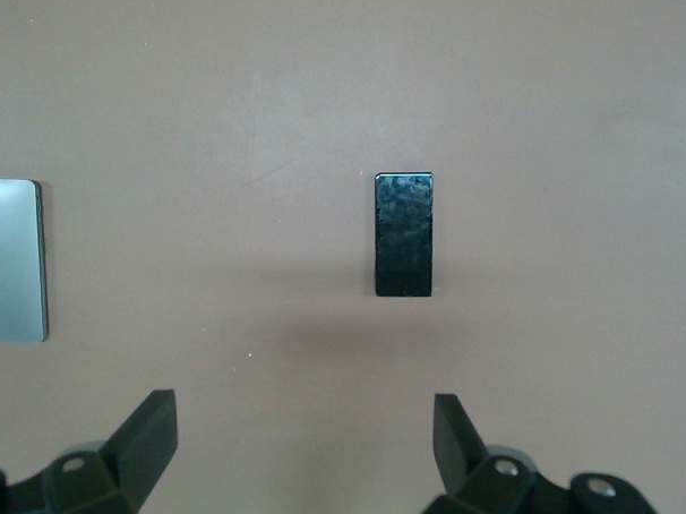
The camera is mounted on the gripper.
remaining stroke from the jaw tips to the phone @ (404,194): 39 cm
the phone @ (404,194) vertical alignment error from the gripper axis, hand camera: up by 8 cm
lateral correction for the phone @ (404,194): right
